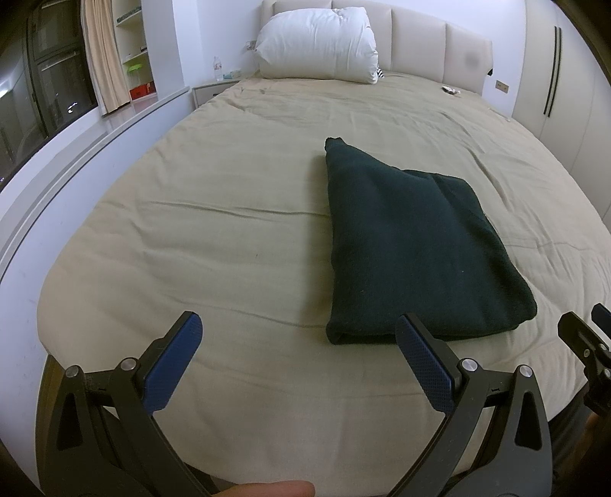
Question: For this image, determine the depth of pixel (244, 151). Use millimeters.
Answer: 420 millimeters.

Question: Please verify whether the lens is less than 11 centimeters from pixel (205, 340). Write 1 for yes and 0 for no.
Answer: 0

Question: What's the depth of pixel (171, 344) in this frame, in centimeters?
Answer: I'd estimate 7.6 centimeters.

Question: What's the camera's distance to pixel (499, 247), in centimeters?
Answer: Roughly 20.7 centimeters from the viewpoint.

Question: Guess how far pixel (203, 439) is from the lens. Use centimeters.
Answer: Depth: 13.6 centimeters.

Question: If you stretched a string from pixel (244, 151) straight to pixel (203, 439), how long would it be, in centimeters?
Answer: About 44.4 centimeters.

